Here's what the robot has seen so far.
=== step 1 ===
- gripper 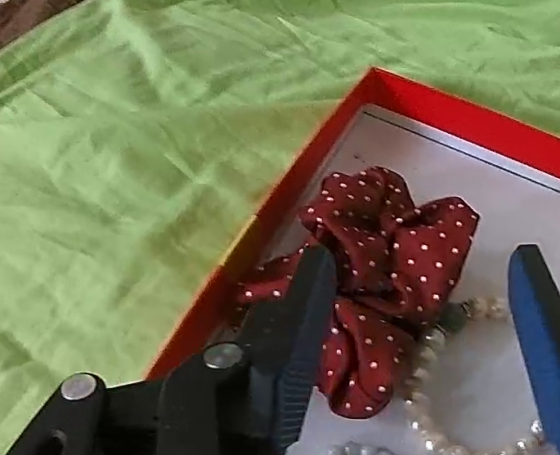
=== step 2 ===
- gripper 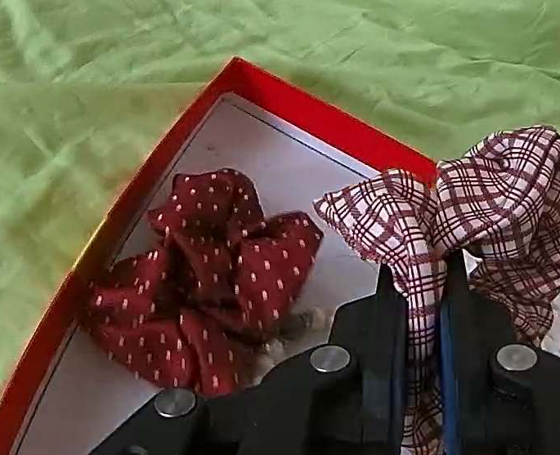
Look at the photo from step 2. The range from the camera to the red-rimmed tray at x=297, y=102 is twenty-five centimetres.
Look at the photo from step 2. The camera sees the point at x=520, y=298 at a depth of twelve centimetres.
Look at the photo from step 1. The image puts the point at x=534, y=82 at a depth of thirty centimetres.
